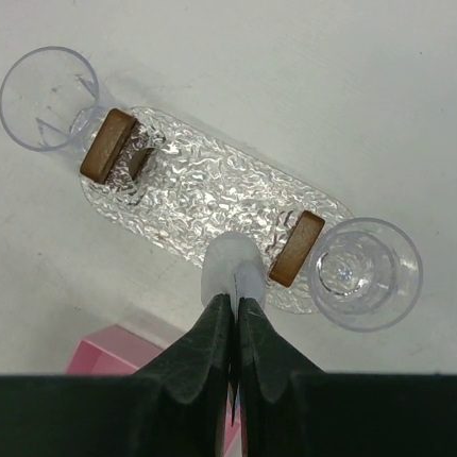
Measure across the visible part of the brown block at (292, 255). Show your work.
Real span ≈ 5.8 cm
Endpoints: (278, 281), (315, 214)
Span in the image = √((315 - 278)² + (281 - 214)²) = 77 px
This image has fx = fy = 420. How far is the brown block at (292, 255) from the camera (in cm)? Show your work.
Depth = focal length · real span / span in the image = 420 · 5.8 / 77 = 31.6 cm
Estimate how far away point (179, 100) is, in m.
0.407
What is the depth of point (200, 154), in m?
0.404
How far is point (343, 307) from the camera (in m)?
0.397
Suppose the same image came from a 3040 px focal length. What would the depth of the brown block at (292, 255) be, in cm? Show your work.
Depth = focal length · real span / span in the image = 3040 · 5.8 / 77 = 229.0 cm
